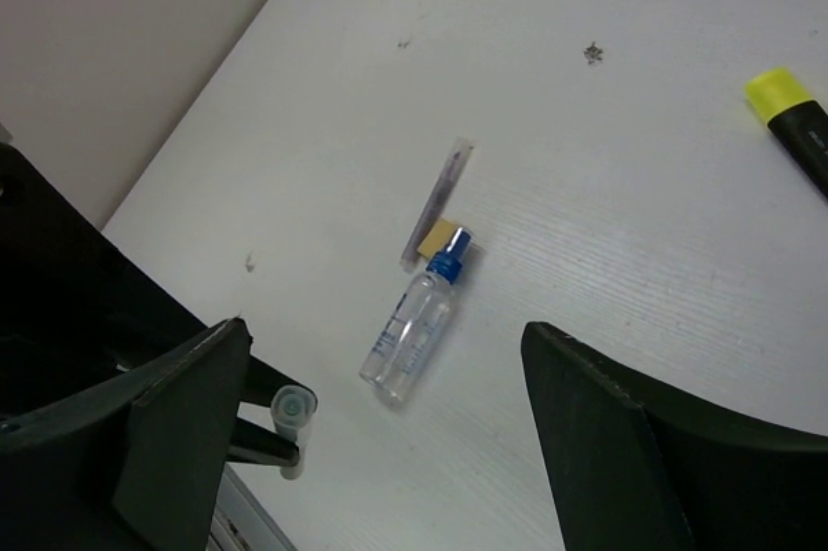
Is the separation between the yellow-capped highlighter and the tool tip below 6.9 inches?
No.
